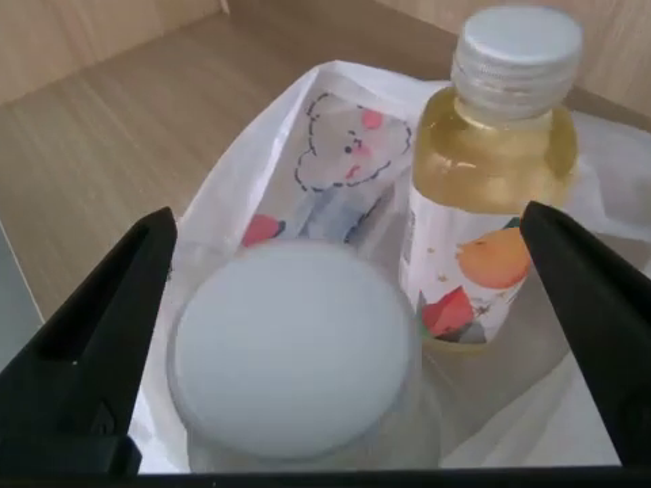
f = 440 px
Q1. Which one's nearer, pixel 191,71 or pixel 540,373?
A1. Pixel 540,373 sits closer.

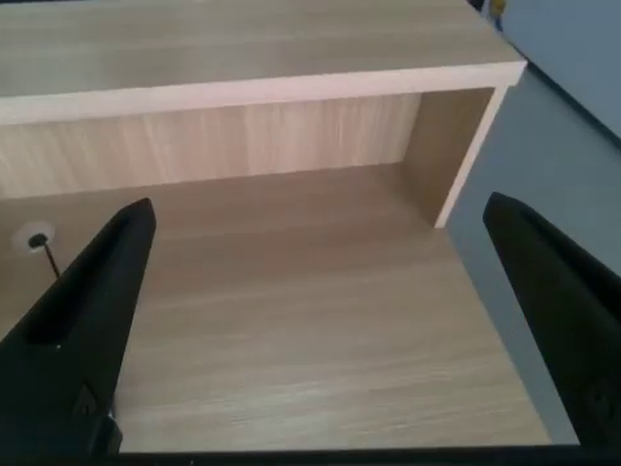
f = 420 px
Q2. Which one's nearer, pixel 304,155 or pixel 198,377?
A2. Pixel 198,377 sits closer.

